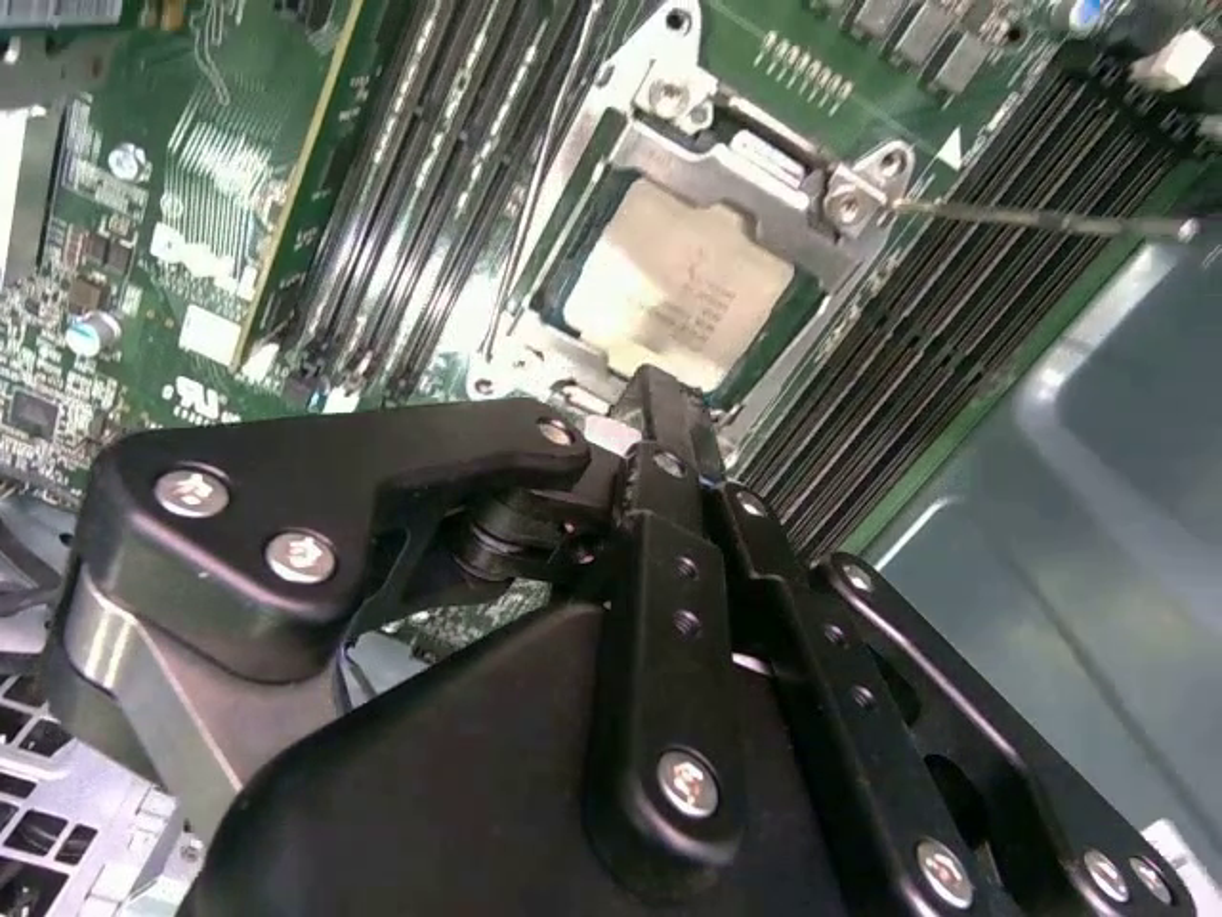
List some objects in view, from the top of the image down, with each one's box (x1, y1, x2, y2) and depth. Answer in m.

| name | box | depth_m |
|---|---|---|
| green expansion card | [0, 0, 1201, 531] | 0.174 |
| black memory slot | [386, 0, 601, 397] | 0.168 |
| green motherboard | [0, 0, 1052, 502] | 0.170 |
| metal CPU socket bracket | [468, 0, 916, 401] | 0.161 |
| black memory slot | [367, 4, 546, 378] | 0.186 |
| black memory slot | [743, 67, 1176, 558] | 0.185 |
| silver capacitor | [65, 311, 122, 359] | 0.181 |

